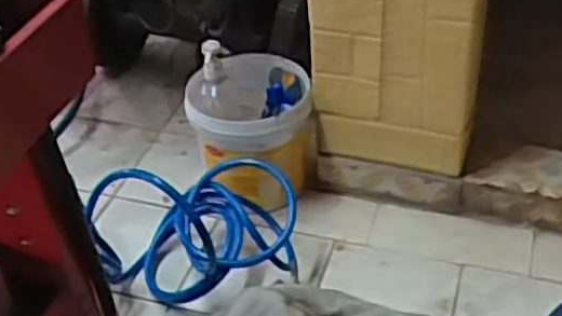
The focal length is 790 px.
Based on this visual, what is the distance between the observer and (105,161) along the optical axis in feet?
4.373

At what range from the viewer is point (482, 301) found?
3.689ft

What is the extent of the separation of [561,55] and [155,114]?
75.8 cm

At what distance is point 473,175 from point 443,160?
0.189 ft

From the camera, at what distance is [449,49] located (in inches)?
42.35

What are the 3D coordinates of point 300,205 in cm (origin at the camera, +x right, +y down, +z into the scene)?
(3.1, 7.4, 124.8)

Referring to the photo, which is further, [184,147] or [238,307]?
[184,147]

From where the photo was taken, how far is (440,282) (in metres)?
1.157

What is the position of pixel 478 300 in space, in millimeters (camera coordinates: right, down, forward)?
(276, 199, 1126)

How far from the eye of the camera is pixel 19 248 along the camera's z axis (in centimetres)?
65.9

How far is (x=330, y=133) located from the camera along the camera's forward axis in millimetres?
1235

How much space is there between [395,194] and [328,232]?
126 mm

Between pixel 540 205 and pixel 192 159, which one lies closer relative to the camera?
pixel 540 205

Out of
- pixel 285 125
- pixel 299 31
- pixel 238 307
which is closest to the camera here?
pixel 238 307

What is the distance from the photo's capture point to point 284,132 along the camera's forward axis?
1.140 metres

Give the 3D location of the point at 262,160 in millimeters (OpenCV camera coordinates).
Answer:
(-28, 3, 1165)

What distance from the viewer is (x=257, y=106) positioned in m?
1.288

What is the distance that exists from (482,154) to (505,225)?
0.116 m

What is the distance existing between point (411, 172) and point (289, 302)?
0.303m

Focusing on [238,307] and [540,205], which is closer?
[238,307]

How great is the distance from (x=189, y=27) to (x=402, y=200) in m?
0.444

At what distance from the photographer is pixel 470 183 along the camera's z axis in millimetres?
1220

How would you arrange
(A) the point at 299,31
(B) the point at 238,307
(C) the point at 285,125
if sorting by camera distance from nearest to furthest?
(B) the point at 238,307
(C) the point at 285,125
(A) the point at 299,31
